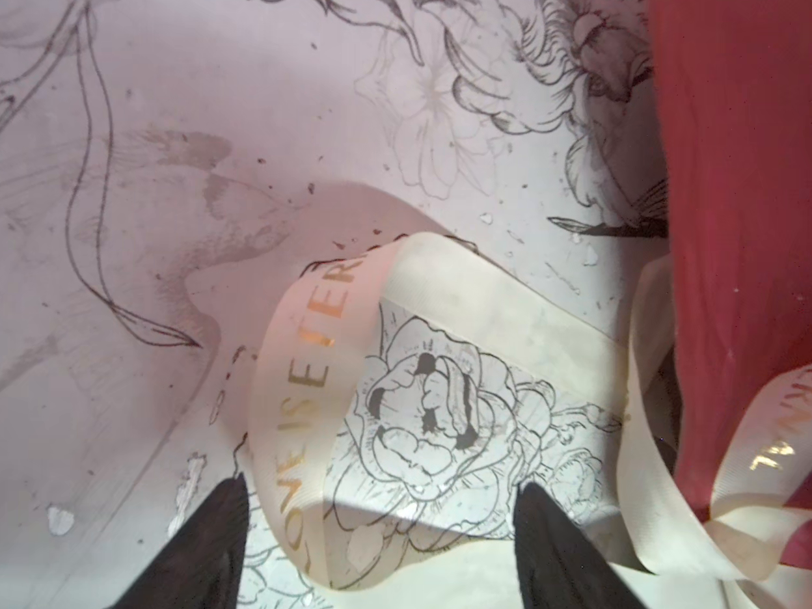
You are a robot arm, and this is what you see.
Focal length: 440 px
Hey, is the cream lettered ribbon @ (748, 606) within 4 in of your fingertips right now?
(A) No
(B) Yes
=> A
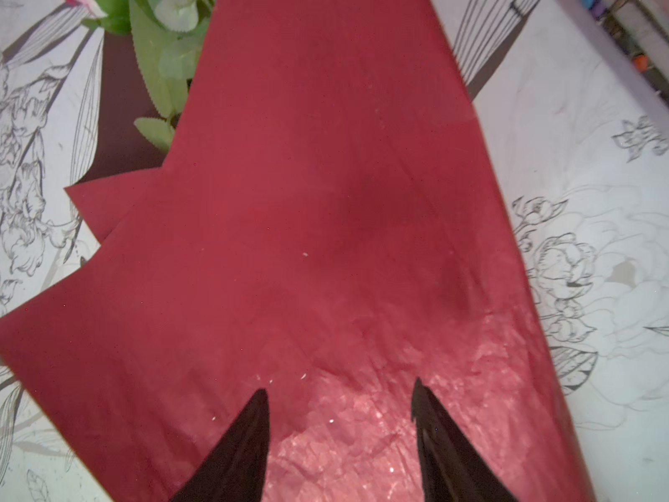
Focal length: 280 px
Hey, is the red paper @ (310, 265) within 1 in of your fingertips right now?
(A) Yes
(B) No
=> B
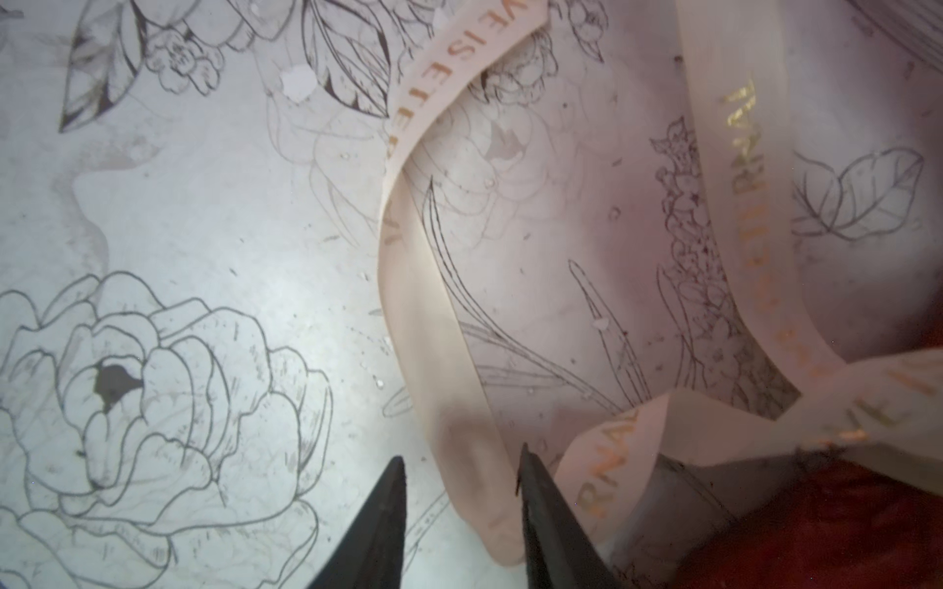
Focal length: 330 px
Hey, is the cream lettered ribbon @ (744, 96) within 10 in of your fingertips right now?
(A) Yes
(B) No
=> A
